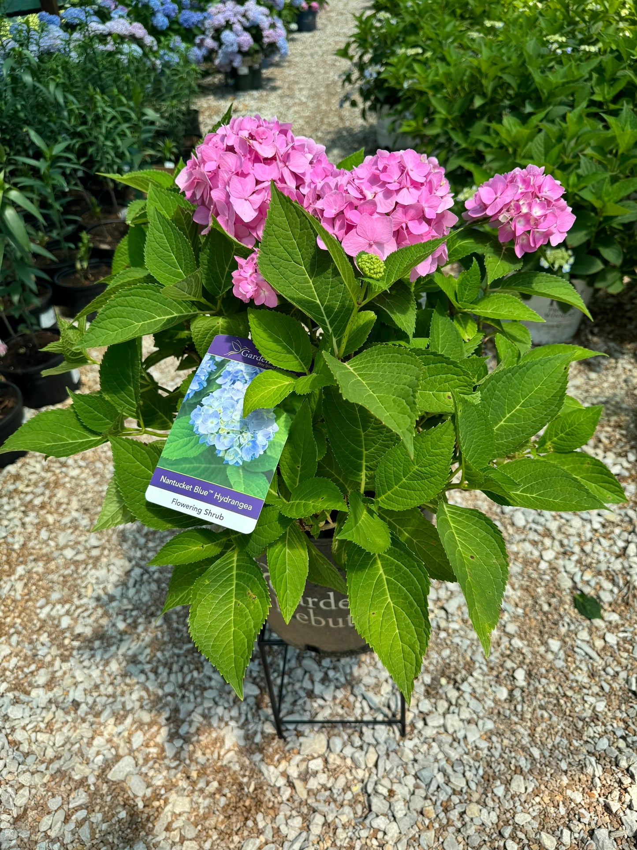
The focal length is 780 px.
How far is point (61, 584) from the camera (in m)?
1.295
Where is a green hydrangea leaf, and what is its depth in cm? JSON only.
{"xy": [391, 609], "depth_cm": 68.7}
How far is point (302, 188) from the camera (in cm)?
69.4
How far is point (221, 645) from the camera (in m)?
0.682
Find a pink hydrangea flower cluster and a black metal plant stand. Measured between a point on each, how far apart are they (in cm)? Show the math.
Pink hydrangea flower cluster: pixel (250, 173), depth ≈ 67.6 cm
Black metal plant stand: pixel (301, 721), depth ≈ 106.0 cm
Difference in the image plane ≈ 62.5 cm
Depth difference = 106.0 - 67.6 = 38.4 cm
Straight-line distance = sqrt(difference in the image plane^2 + depth difference^2) = sqrt(62.5^2 + 38.4^2) = 73.4 cm
